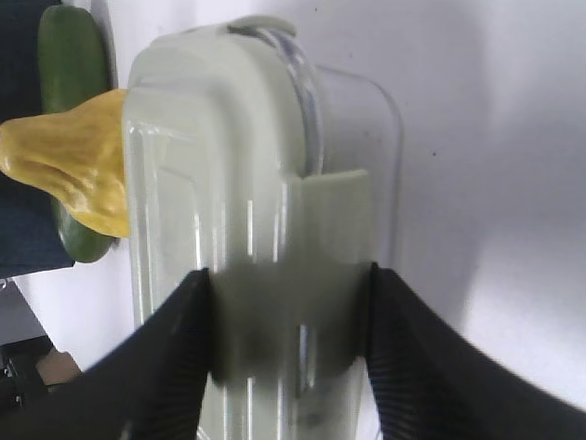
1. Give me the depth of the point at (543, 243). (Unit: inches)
4.8 in.
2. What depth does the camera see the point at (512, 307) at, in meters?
0.131 m.
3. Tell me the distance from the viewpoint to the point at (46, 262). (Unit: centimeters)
37.1 cm.
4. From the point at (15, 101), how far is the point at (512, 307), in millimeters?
318 mm.
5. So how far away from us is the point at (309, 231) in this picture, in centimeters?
9.0 cm.
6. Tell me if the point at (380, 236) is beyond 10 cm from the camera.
Yes.
